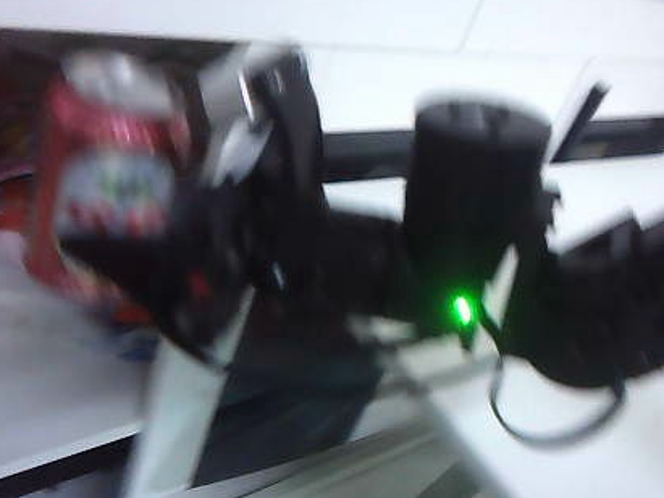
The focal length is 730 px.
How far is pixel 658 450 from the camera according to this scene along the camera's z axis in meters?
0.455

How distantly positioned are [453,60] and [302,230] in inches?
12.35

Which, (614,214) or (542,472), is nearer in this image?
(542,472)

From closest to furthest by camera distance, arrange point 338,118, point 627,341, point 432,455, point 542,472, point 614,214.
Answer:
point 627,341 < point 542,472 < point 338,118 < point 614,214 < point 432,455

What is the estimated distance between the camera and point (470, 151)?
0.291m

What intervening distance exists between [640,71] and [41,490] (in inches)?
38.13

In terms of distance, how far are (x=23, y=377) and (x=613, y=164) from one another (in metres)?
0.667

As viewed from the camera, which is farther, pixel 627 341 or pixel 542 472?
pixel 542 472

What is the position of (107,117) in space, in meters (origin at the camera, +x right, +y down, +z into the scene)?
(-0.097, -0.057, 0.332)

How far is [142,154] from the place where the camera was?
0.337 m

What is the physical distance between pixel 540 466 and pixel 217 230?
23.1 cm

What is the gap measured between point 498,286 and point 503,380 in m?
0.144

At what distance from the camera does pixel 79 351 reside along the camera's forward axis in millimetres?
753

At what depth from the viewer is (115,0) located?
408 mm

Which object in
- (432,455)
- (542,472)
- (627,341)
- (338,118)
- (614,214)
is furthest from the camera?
(432,455)

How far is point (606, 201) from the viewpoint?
2.467 feet

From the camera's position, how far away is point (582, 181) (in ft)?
2.530

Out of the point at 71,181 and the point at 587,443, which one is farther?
the point at 587,443

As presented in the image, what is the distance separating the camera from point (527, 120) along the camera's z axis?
1.032ft

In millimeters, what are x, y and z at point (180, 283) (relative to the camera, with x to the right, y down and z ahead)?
(-65, 15, 324)

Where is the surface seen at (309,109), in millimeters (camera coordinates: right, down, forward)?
(-10, -66, 350)

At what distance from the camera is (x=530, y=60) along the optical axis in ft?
2.154

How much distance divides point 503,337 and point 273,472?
1.861 ft
